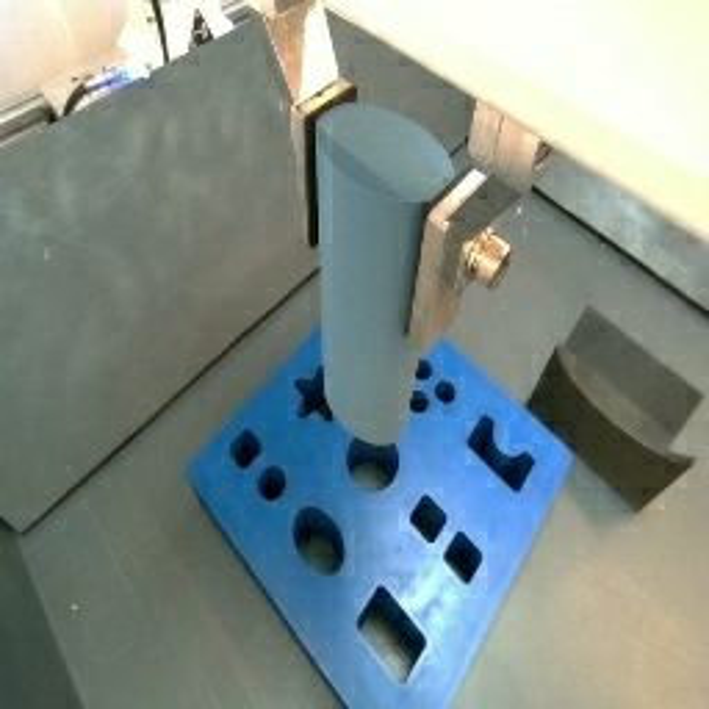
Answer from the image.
the spot at (574, 513)-the spot at (361, 366) closer to camera - The spot at (361, 366).
sensor-to-spot at (206, 242) distance - 434 millimetres.
farther target (the spot at (458, 48), the spot at (253, 211)) - The spot at (253, 211).
